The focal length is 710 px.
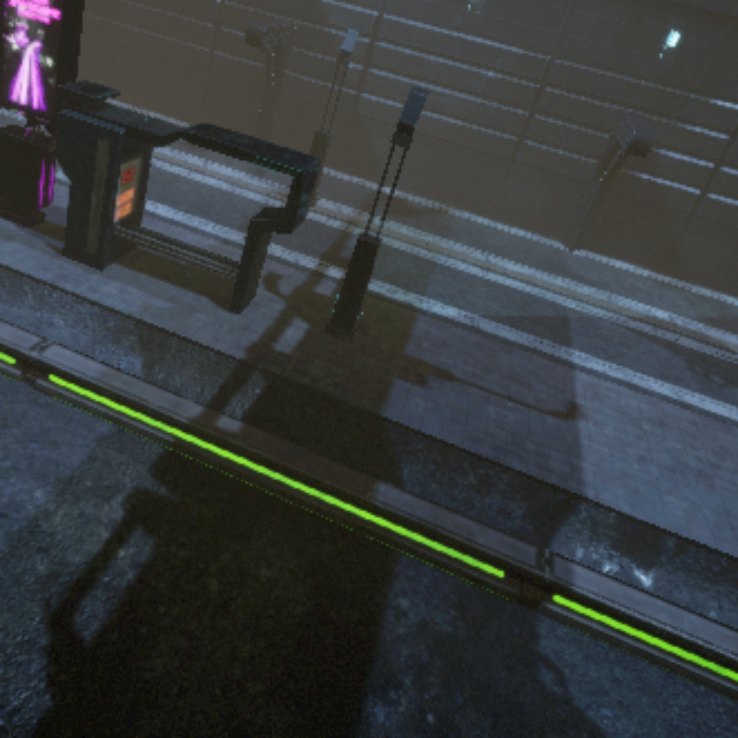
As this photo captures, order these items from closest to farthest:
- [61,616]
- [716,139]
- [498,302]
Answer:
[61,616] < [498,302] < [716,139]

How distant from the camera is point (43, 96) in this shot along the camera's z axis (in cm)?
1488

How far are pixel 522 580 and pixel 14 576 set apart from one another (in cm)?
833

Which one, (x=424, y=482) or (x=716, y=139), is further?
(x=716, y=139)

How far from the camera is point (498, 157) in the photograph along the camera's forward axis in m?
25.9

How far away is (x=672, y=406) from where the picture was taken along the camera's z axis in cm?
1860

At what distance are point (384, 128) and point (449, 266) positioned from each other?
7.38m

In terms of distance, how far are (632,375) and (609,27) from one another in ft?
39.0

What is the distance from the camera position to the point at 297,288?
18011 mm

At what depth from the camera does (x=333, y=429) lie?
1459cm

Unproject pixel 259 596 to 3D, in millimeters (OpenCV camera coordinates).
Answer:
(-1785, 3454, 11487)

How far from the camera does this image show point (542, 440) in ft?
51.3

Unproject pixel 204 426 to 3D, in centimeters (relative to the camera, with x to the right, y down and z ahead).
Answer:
(-311, 103, 1312)

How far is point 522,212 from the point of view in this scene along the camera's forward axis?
26.9m

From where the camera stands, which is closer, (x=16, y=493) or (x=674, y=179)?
(x=16, y=493)

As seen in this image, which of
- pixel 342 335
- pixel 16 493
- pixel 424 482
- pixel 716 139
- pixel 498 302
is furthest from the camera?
pixel 716 139

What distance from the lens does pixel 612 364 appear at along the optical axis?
19605 mm

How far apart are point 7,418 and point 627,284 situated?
19.9 metres

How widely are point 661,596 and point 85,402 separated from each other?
1095 centimetres

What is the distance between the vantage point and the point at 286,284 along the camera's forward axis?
18.0 metres

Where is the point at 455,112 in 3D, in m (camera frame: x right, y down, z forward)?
(2.98, -9.22, 25.35)

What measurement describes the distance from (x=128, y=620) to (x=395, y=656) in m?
4.00

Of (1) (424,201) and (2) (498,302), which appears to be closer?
(2) (498,302)
